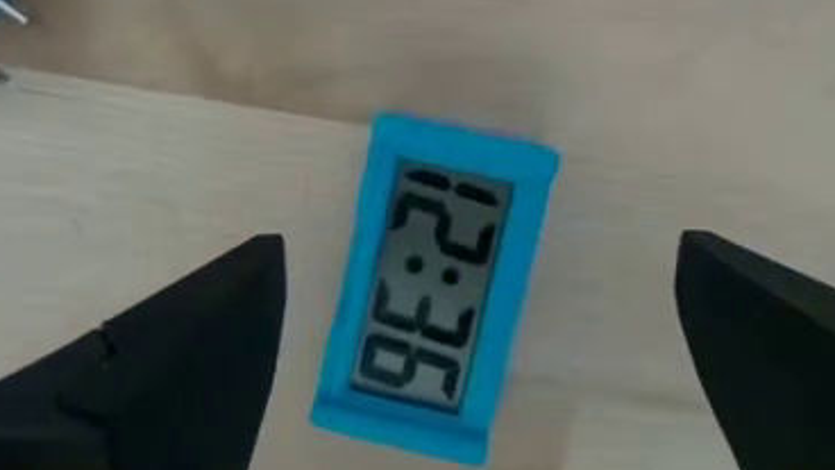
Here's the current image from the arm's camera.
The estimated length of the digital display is 45 millimetres.
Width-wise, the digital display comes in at 21 millimetres.
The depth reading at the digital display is 138 millimetres.
